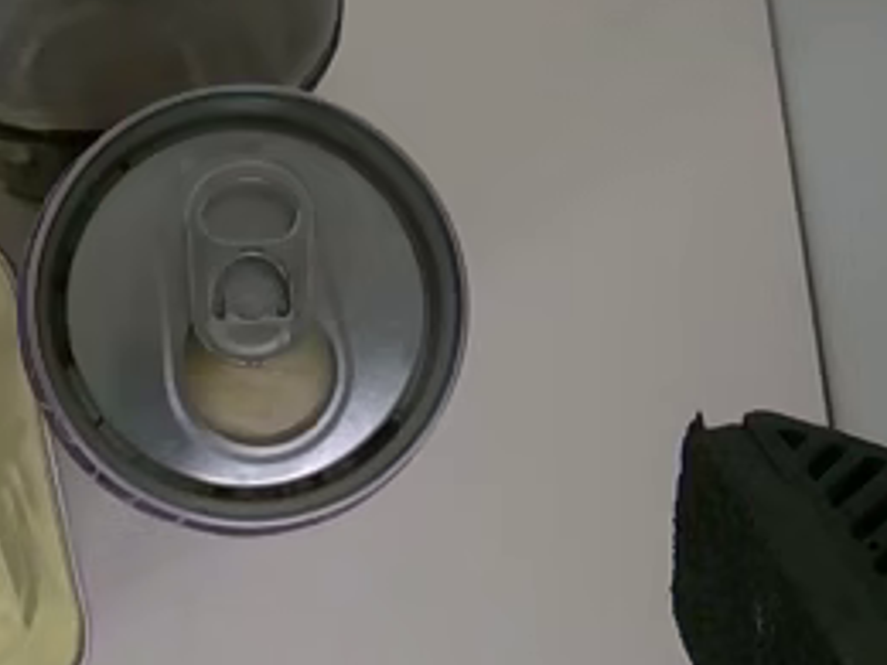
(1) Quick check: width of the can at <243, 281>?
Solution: Around 5.5 cm, I'd say.
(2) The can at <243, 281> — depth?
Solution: Roughly 16.4 cm from the viewpoint.
